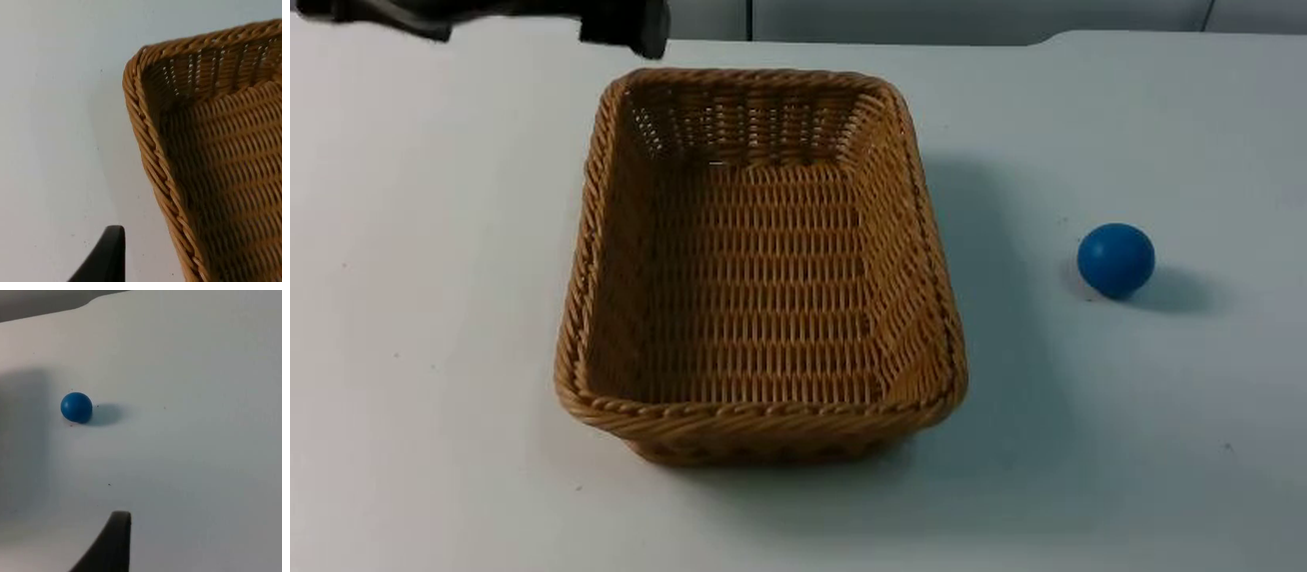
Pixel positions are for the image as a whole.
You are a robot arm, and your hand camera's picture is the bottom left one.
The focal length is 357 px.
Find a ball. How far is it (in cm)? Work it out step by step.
Position in the image: (76, 407)
Endpoints: (60, 408), (92, 408)
Apparent size = 92 - 60 = 32 px
Physical size ≈ 4.3 cm
Depth = focal length × physical size / apparent size = 357 × 4.3 / 32 = 48.0 cm
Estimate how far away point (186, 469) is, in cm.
44.1
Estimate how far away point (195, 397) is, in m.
0.514
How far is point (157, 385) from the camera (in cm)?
53.9
